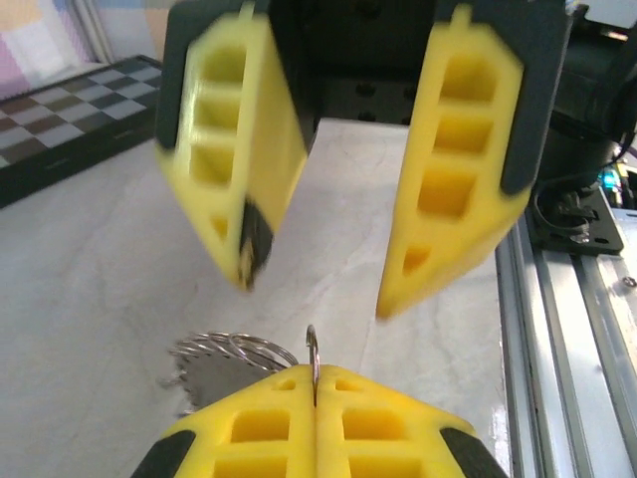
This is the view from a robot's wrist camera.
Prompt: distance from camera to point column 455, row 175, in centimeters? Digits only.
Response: 7.9

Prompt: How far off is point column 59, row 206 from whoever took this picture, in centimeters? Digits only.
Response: 40.6

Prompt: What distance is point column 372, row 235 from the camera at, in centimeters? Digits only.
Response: 35.5

